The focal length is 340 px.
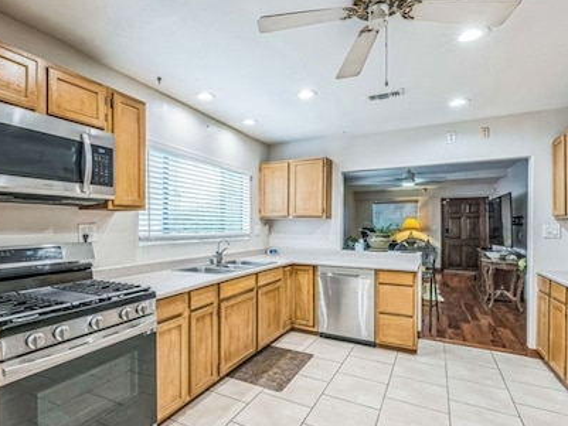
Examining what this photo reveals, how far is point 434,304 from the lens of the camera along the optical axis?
5.71 metres

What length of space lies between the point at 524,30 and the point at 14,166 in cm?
297

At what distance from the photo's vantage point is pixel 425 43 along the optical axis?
7.92 ft

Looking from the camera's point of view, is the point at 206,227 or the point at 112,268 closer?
the point at 112,268

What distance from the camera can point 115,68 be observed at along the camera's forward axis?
259 centimetres

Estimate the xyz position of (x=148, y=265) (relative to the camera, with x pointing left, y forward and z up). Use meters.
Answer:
(1.17, 2.80, -0.46)

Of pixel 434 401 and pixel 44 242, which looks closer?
pixel 44 242

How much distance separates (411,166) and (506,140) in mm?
921

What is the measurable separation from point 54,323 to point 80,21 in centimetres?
173

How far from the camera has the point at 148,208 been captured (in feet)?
9.38

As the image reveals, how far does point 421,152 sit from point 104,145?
11.3 ft

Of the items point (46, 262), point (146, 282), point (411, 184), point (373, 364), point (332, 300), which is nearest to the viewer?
point (46, 262)

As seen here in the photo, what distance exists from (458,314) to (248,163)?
3717 millimetres

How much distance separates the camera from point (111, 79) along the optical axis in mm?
2579

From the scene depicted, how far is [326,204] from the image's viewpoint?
14.2 feet

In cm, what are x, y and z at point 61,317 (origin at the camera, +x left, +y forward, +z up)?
(97, 136, -46)

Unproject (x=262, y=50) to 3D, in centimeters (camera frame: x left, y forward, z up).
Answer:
(16, 242, 109)

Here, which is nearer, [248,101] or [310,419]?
[310,419]

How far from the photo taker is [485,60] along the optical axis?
268cm

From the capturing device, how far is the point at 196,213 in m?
3.53

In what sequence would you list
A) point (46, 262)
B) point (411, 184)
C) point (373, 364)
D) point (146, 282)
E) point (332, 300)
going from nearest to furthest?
point (46, 262)
point (146, 282)
point (373, 364)
point (332, 300)
point (411, 184)

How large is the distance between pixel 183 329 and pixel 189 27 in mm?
1913

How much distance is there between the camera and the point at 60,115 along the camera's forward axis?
1.89m
